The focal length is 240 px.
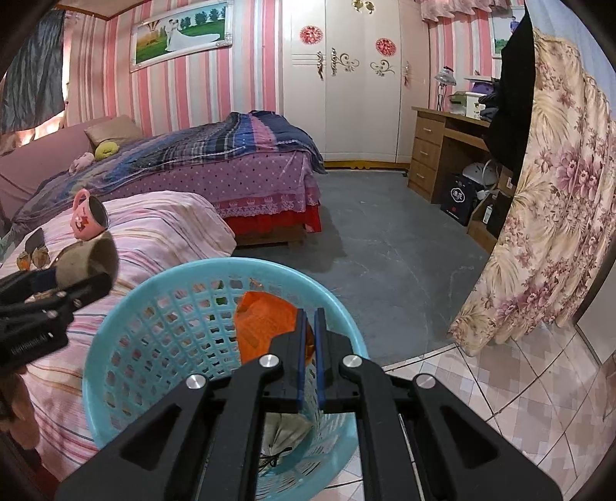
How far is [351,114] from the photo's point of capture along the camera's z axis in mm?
2030

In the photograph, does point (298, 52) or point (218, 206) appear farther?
point (298, 52)

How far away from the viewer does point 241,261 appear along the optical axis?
9.93 inches

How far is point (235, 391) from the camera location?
0.201 feet

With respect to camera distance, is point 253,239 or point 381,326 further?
point 253,239

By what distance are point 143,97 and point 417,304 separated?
3.42m

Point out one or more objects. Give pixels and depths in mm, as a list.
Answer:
- blue basket (154, 308): 222 mm
- orange bag (266, 324): 176 mm

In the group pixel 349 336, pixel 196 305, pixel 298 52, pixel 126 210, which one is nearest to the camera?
pixel 349 336

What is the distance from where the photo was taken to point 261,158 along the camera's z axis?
0.85 m

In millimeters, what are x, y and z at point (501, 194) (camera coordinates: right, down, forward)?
(1110, -334, 1003)

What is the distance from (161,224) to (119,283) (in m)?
0.16

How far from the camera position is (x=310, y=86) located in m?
1.81

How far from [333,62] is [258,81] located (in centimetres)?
96.5

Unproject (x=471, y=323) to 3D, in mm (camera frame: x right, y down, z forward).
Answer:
(477, 205, 552)

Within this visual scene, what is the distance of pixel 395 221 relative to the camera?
55.59 inches

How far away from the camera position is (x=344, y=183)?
1963mm

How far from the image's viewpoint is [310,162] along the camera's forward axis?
2.965 feet

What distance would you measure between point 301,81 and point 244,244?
169.3cm
